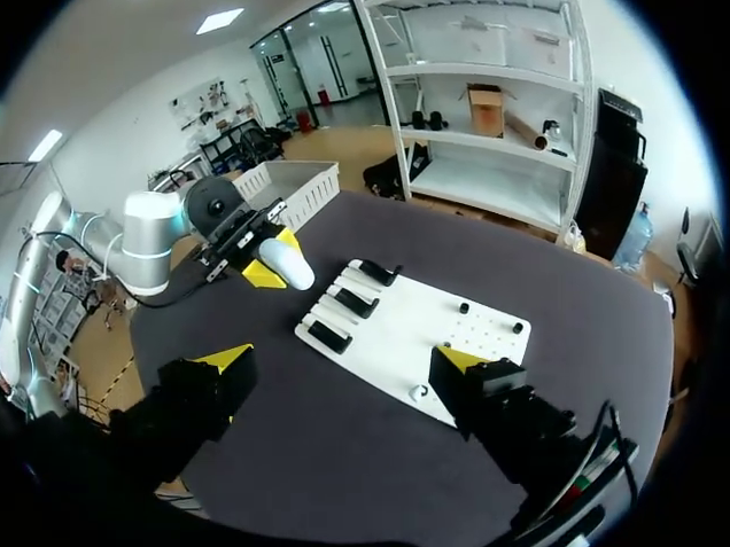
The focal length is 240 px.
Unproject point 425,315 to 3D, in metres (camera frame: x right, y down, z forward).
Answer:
(0.080, 0.057, 0.314)

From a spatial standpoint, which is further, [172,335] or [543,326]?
[172,335]

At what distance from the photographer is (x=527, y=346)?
25.3 centimetres

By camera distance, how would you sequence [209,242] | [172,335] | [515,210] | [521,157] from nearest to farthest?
[209,242], [172,335], [515,210], [521,157]

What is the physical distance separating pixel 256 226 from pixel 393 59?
129.81 inches

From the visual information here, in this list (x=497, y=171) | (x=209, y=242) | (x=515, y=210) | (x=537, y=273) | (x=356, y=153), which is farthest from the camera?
(x=356, y=153)

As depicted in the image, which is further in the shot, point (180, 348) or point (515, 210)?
point (515, 210)

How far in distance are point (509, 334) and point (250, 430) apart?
14.34 inches

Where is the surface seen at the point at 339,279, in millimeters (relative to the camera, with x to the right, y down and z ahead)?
(-41, 9, 387)

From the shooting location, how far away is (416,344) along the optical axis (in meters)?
0.29

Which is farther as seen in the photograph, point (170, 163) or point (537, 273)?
point (170, 163)

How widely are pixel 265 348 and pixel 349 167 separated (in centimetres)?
241.0

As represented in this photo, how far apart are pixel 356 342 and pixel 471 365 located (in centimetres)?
24.1

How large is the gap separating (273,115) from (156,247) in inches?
193.18

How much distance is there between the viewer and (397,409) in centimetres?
24.9

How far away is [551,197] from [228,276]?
1.85 meters

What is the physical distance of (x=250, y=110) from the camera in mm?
3382

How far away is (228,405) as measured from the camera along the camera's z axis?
0.07 metres

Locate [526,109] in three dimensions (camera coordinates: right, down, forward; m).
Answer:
(1.065, -1.032, 1.028)

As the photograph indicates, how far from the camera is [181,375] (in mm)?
59

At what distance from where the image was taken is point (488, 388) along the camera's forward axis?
0.213ft

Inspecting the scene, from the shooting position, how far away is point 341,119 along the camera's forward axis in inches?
144.97

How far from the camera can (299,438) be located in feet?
0.79
